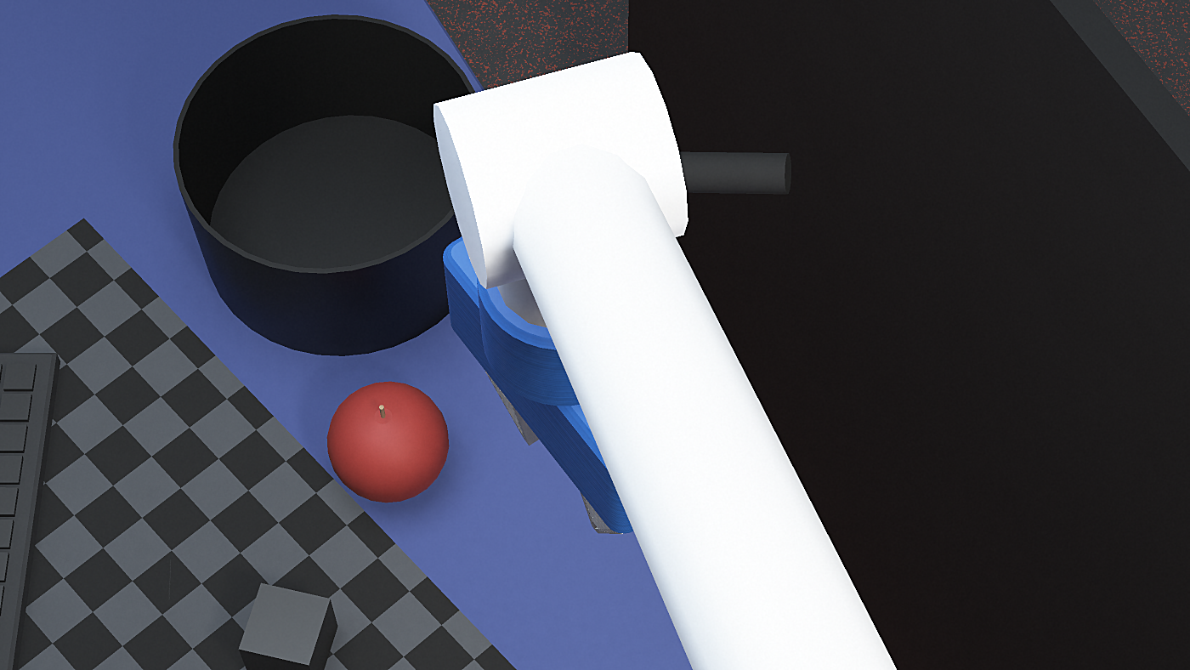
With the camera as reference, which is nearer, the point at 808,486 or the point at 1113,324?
the point at 1113,324

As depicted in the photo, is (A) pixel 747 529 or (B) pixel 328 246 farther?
(B) pixel 328 246

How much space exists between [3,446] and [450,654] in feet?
0.889

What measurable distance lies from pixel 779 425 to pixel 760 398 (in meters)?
0.033

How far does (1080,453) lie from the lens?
1.462 metres

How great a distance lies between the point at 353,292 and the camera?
1244 mm

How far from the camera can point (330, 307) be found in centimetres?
125.5

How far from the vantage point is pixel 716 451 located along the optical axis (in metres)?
0.675

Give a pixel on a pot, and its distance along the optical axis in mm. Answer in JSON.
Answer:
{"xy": [345, 181], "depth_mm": 1359}

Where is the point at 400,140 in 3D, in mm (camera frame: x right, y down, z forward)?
(-115, -115, 1373)

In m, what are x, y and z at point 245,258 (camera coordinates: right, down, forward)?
(-0.185, -0.041, 1.228)

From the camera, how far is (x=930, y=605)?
6.115 ft

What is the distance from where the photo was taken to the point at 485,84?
97.86 inches

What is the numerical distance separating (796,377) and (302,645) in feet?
2.663

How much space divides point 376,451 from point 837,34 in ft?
1.588

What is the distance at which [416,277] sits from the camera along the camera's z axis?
1257 mm

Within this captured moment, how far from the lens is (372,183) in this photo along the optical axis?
4.456ft
